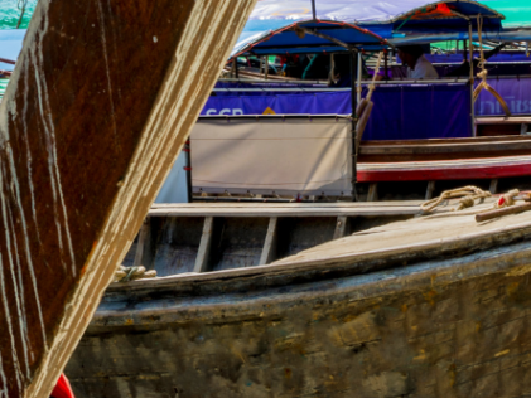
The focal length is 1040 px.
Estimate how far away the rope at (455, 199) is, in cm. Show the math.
Opposite edges: (421, 207), (492, 195)
True size ≈ 37.5 cm
Size in pixels = √((492 - 421)² + (207 - 195)²) = 72 px
Distance = focal length · true size / size in pixels = 1040 · 37.5 / 72 = 541.7 cm
